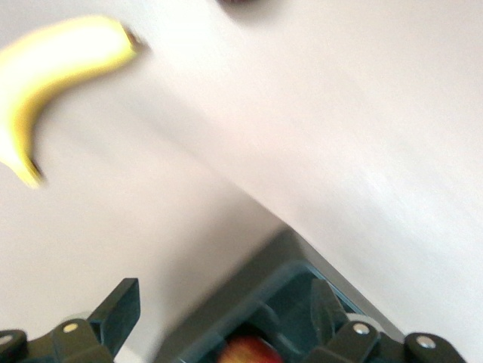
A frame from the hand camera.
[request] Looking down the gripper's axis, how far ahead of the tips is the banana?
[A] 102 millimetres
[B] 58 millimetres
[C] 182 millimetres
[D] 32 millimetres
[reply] [A] 102 millimetres
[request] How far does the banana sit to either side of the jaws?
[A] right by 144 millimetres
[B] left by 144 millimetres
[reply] [B] left by 144 millimetres
